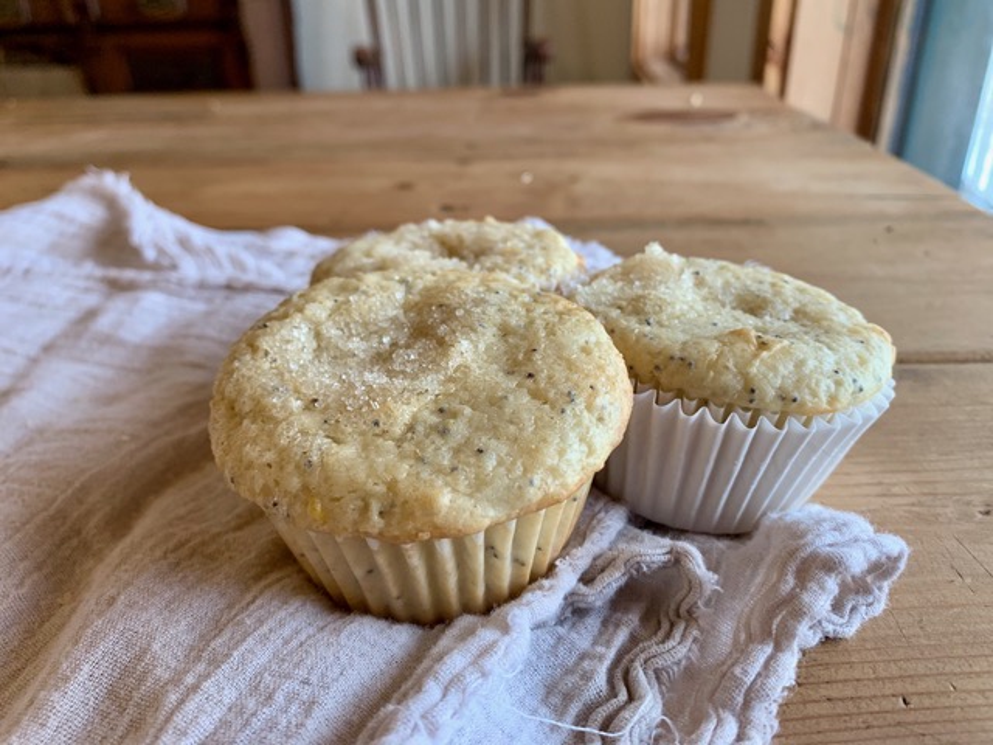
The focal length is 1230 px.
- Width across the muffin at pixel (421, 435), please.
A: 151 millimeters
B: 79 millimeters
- B: 79 millimeters
